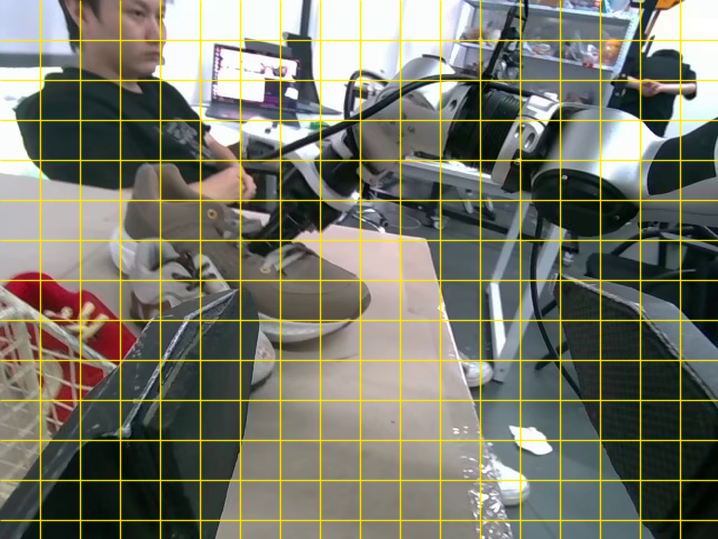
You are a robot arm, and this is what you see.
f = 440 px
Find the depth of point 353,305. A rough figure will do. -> Maybe 378 millimeters.
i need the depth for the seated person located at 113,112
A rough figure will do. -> 866 millimeters.
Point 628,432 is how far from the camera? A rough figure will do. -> Roughly 74 millimeters from the viewpoint.
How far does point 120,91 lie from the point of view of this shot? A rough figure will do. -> It's about 883 millimeters away.
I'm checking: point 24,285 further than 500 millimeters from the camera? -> Nope.
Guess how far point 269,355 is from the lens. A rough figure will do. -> Its depth is about 341 millimeters.
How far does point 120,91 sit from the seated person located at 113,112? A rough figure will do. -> Roughly 52 millimeters.
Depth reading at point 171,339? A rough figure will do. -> 68 millimeters from the camera.
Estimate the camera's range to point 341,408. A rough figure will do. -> That's 324 millimeters.
